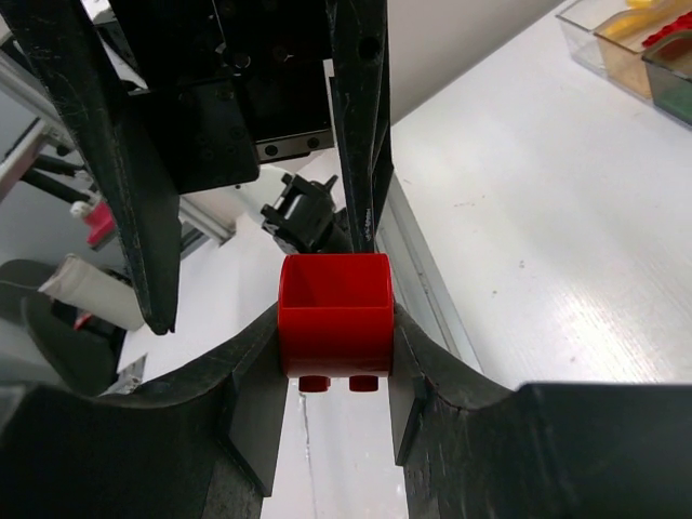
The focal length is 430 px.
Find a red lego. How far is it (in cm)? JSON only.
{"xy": [335, 314], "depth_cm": 11.8}
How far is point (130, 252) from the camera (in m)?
0.136
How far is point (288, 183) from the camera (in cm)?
50.5
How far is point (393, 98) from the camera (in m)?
0.763
